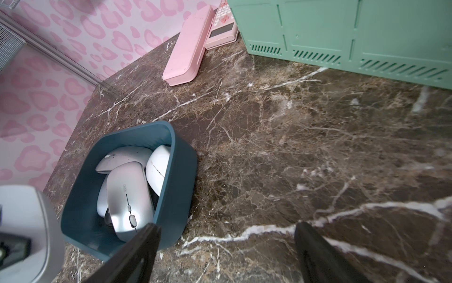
State whether the dark teal storage box near (87, 233) appears left or right of the gripper.
left

My fingers vs the white mouse near (157, 162): how far apart, left to right?
left: 103 millimetres

Does the robot need to move its hand up or down, as its camera sees things, to point at the dark teal storage box near (87, 233)?
down

